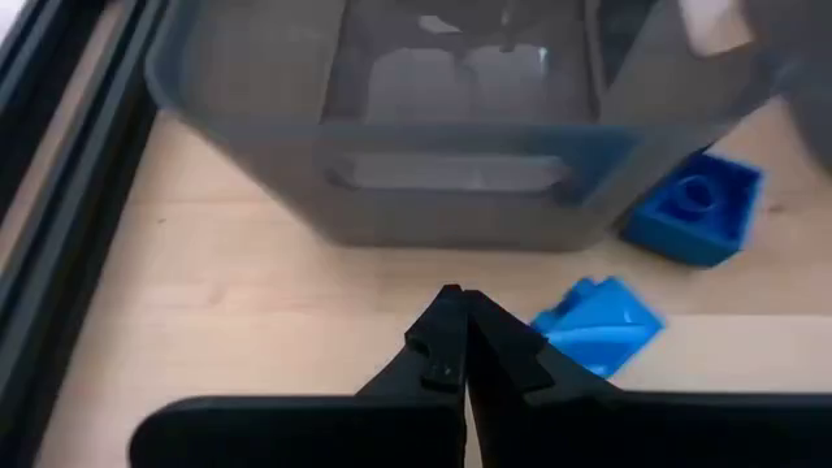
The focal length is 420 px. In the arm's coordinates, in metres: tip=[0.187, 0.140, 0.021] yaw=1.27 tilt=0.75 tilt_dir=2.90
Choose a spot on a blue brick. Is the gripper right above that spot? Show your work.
Blue brick: pixel (689, 222)
Where the gripper would land: (456, 339)
Offset right in the image ≈ 0.079 m
Offset up in the image ≈ 0.034 m
Image right, in the arm's axes = (cos(yaw), sin(yaw)) = (cos(1.27), sin(1.27)) = (0.296, 0.955)
Image up, in the arm's axes = (-sin(yaw), cos(yaw)) = (-0.955, 0.296)
Move = offset right × image right + offset up × image up = 0.079 × (0.296, 0.955) + 0.034 × (-0.955, 0.296) = (-0.009, 0.086) m
Target = tip + move = (0.187, 0.140) + (-0.009, 0.086) = (0.178, 0.226) m
Distance to move = √((-0.009)² + 0.086²) = 0.086 m
Lined up (within 0.02 m)? 0.086 ≥ 0.02, so no
